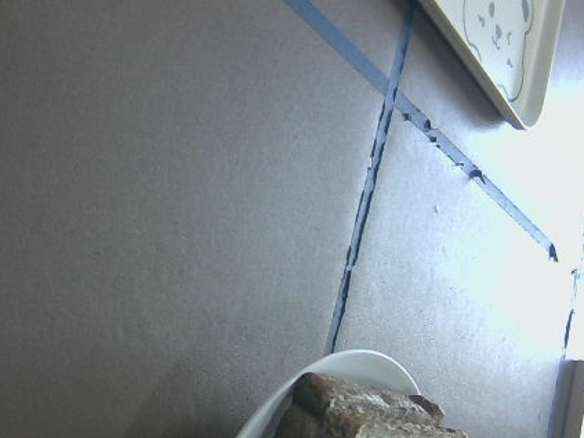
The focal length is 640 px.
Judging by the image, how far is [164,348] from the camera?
0.246 metres

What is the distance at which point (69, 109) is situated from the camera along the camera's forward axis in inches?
8.31

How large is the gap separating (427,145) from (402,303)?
97 mm

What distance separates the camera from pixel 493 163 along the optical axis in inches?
19.04

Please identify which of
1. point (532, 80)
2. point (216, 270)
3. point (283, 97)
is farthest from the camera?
point (532, 80)

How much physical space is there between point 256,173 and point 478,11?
0.239 meters

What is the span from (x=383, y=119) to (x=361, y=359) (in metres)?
0.138

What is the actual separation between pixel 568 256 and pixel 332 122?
0.397 meters

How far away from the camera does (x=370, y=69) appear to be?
35.1 cm

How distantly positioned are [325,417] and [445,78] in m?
0.250

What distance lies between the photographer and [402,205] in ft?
1.260

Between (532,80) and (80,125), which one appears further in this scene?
(532,80)

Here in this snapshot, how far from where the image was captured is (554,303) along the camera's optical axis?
1.999 ft

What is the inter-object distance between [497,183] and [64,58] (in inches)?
14.22

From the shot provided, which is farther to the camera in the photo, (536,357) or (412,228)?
(536,357)

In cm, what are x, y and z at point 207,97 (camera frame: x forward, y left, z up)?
(25.9, 3.4, 4.9)

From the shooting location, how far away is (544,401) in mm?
608

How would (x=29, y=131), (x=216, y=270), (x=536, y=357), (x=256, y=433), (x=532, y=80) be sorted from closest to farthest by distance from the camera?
(x=29, y=131) < (x=256, y=433) < (x=216, y=270) < (x=532, y=80) < (x=536, y=357)

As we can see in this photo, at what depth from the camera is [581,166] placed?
646 millimetres

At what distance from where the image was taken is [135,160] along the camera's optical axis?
0.233m

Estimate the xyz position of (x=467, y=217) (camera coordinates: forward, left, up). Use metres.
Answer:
(0.454, -0.120, 0.000)

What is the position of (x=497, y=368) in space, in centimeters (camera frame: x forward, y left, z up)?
(51.3, -16.1, -11.8)

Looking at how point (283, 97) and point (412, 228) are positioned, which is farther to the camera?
point (412, 228)
